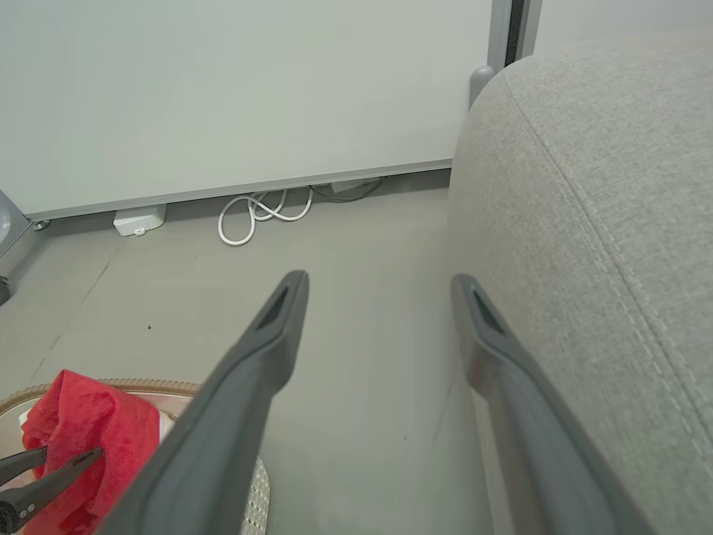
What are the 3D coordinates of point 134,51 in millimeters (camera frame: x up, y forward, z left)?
(325, 549, 334)

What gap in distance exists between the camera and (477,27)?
1.701ft

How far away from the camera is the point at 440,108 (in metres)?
0.61

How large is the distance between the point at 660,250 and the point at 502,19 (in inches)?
20.89

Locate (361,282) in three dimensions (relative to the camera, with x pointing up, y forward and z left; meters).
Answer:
(-0.025, 0.607, -0.007)

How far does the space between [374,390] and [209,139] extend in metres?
0.51

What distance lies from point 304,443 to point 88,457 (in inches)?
8.49

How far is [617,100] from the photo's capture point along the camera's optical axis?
0.671 feet

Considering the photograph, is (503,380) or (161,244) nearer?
(503,380)

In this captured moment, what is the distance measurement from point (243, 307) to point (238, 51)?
15.64 inches

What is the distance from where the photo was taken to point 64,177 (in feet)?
2.33

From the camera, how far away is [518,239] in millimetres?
208

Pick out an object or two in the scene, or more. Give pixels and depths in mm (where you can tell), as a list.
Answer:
- pale wall panel (208, 96): 599 mm
- small white box (139, 219): 787 mm
- white cable (259, 215)

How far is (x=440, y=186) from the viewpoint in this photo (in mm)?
752

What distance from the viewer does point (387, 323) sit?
0.54 m

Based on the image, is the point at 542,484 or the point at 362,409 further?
the point at 362,409

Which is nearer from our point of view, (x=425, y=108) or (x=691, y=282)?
(x=691, y=282)

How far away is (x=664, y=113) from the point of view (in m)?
0.18
